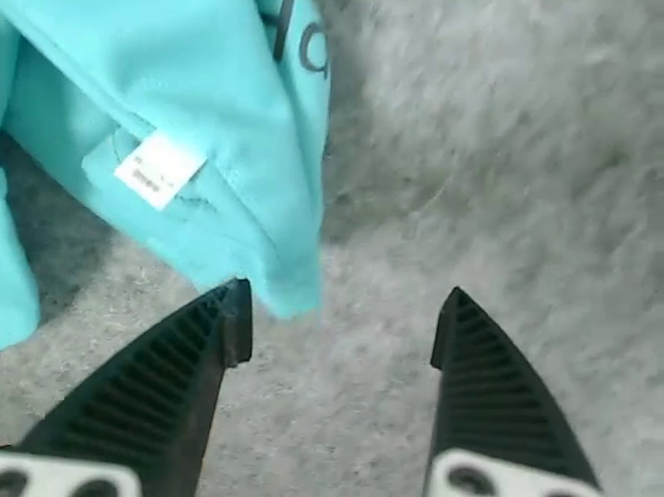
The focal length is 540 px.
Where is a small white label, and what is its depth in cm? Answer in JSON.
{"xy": [148, 172], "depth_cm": 14.7}
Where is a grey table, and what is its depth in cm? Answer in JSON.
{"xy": [519, 99], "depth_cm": 16.9}
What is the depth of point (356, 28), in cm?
16.1
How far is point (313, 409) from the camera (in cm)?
22.2
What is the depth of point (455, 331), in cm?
11.0
